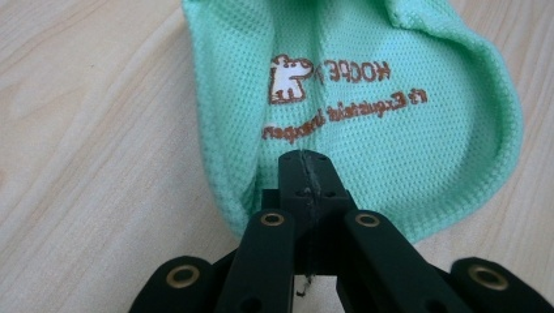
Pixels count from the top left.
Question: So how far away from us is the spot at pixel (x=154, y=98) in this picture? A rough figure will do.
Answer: Approximately 12 cm.

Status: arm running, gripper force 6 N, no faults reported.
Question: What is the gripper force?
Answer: 6 N

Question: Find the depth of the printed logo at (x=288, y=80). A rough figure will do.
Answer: Close to 11 cm.

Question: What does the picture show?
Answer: A black gripper in front of a mint-green cloth with brown lettering on a light wood-grain surface.

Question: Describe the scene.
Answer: A mint-green textured cloth lies bunched up on a pale wood-grain surface. It has brown lettering and a small white animal figure outlined in brown. Black gripper parts with brass-coloured ringed holes reach in from the bottom edge, in front of the cloth.

